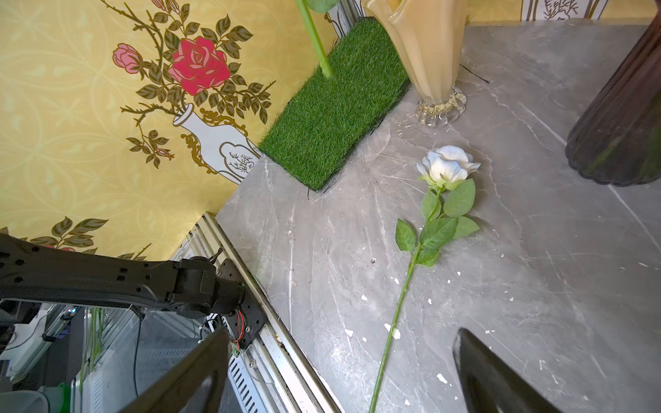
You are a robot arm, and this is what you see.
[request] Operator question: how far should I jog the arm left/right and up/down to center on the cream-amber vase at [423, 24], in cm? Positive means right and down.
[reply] 10.1, -14.7
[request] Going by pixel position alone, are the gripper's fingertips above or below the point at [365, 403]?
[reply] above
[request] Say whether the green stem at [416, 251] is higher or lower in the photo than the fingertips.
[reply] higher
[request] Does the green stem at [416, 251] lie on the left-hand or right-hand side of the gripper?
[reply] right
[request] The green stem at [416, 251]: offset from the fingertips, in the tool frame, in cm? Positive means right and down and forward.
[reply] 12.0, 13.1, 23.4
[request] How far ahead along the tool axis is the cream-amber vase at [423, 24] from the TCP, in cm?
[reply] 28.4
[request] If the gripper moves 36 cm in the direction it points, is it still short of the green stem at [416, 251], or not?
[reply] no
